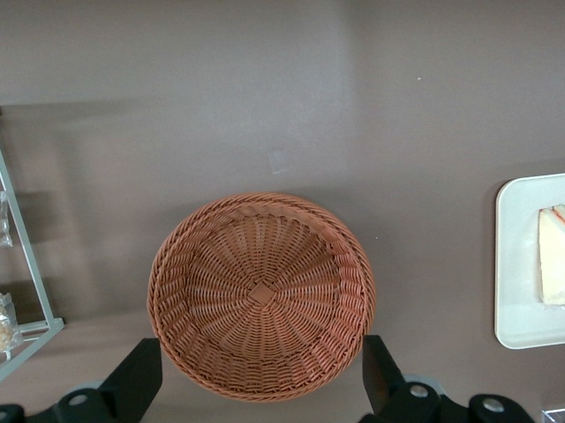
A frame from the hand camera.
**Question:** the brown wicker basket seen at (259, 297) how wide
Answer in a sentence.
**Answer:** I'd put it at 29.3 cm.

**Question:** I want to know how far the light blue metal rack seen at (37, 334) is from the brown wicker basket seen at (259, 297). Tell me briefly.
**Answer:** 32.8 cm

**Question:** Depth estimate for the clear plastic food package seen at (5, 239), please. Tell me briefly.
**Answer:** 46.4 cm, roughly.

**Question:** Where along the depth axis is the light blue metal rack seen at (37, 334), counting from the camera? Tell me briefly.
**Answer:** Around 49.4 cm.

